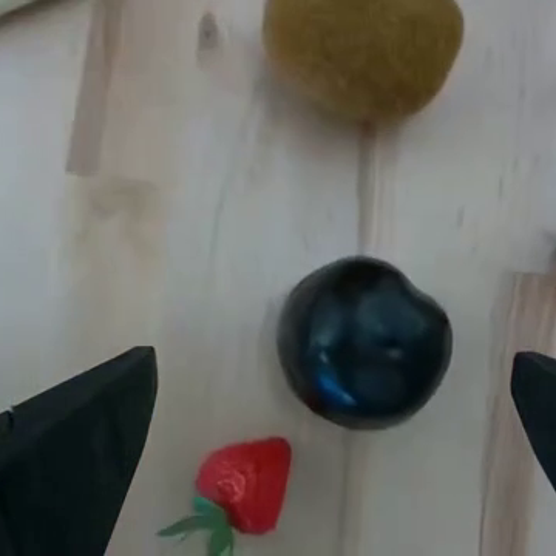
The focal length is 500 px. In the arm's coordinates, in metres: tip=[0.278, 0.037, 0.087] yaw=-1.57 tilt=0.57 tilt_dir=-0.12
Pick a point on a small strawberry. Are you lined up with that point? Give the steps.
Small strawberry: at (243, 482)
Where the gripper would land: (316, 375)
Offset right in the image ≈ -0.022 m
Offset up in the image ≈ -0.033 m
Image right, in the arm's axes = (cos(yaw), sin(yaw)) = (cos(-1.57), sin(-1.57)) = (0.001, -1.000)
Image up, in the arm's axes = (-sin(yaw), cos(yaw)) = (1.000, 0.001)
Move = offset right · image right + offset up · image up = -0.022 · (0.001, -1.000) + (-0.033) · (1.000, 0.001) = (-0.033, 0.022) m
Target = tip + move = (0.278, 0.037) + (-0.033, 0.022) = (0.245, 0.059) m
Length of the move = √((-0.033)² + 0.022²) = 0.040 m
Lined up (within 0.02 m)? 0.040 ≥ 0.02, so no
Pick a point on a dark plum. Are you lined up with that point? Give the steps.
Dark plum: at (365, 340)
Where the gripper would land: (316, 375)
Offset right in the image ≈ 0.013 m
Offset up in the image ≈ 0.010 m
Image right, in the arm's axes = (cos(yaw), sin(yaw)) = (cos(-1.57), sin(-1.57)) = (0.001, -1.000)
Image up, in the arm's axes = (-sin(yaw), cos(yaw)) = (1.000, 0.001)
Move = offset right · image right + offset up · image up = 0.013 · (0.001, -1.000) + 0.010 · (1.000, 0.001) = (0.010, -0.013) m
Target = tip + move = (0.278, 0.037) + (0.010, -0.013) = (0.288, 0.024) m
Length of the move = √(0.010² + (-0.013)²) = 0.016 m
Lined up (within 0.02 m)? 0.016 < 0.02, so yes
